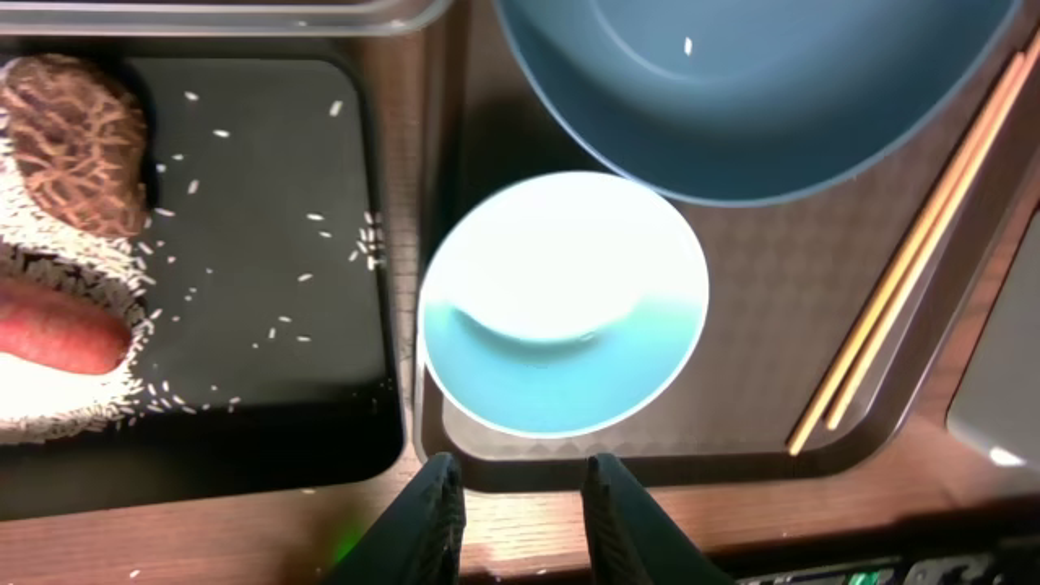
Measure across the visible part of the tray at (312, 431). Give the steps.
Actual span ≈ 18.8 cm
Edge pixels: (164, 41), (203, 496)
Span in pixels = √((203 − 164)² + (496 − 41)²) = 457 px
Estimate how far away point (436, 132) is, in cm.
22.0
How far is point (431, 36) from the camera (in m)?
0.205
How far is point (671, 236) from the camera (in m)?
0.211
